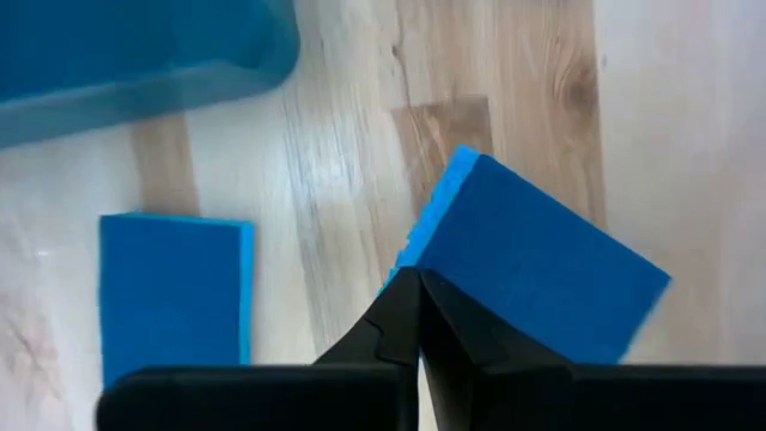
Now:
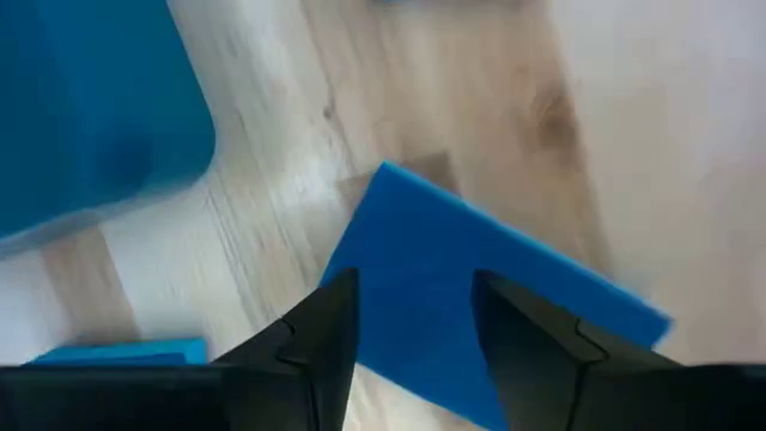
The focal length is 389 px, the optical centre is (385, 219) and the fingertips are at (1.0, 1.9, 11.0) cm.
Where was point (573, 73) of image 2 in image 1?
[601, 51]
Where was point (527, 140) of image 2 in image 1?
[554, 101]
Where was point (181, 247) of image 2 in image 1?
[250, 143]
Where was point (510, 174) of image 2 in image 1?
[536, 125]
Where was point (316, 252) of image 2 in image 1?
[364, 166]
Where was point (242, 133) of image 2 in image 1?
[321, 56]
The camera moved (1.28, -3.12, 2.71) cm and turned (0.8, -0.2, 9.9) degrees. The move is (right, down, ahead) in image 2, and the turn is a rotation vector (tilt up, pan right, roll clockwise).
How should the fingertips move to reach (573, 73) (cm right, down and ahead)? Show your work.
In image 1: (601, 51)
Lens distortion: small
Corrected for the turn = (601, 51) rotated by (-0.8, 0.2, -9.9) degrees = (570, 23)
Disparity in y = 23 − 73 = -50 px
Pixels from centre = 23 − 219 = -196 px
Depth = (focal length × move down − pixels from centre × move ahead) / disparity = (389 × (-3.12) − (-196) × 2.71) / (-50) = (-1213.68 − (-531.16)) / (-50) = -682.52 / (-50) = 13.7 cm
Right of the camera = (x − centre x) × depth / focal length = (573 − 385) × 13.7 / 389 = 6.6 cm
Down from the camera = (y − centre y) × depth / focal length = (73 − 219) × 13.7 / 389 = -5.1 cm
Offset = (right, down, depth) − fingertips = (6.6, -5.1, 13.7) − (1.0, 1.9, 11.0) = (5.6, -7.0, 2.7) cm
Between the fingers? no
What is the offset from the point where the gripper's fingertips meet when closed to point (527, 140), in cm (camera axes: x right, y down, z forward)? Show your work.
In image 1: (554, 101)
Lens distortion: small
Corrected for the turn = (554, 101) rotated by (-0.8, 0.2, -9.9) degrees = (533, 79)
Disparity in y = 79 − 140 = -61 px
Pixels from centre = 79 − 219 = -140 px
Depth = (focal length × move down − pixels from centre × move ahead) / disparity = (389 × (-3.12) − (-140) × 2.71) / (-61) = (-1213.68 − (-379.4)) / (-61) = -834.28 / (-61) = 13.7 cm
Right of the camera = (x − centre x) × depth / focal length = (527 − 385) × 13.7 / 389 = 5.0 cm
Down from the camera = (y − centre y) × depth / focal length = (140 − 219) × 13.7 / 389 = -2.8 cm
Offset = (right, down, depth) − fingertips = (5.0, -2.8, 13.7) − (1.0, 1.9, 11.0) = (4.0, -4.7, 2.7) cm
Between the fingers? no
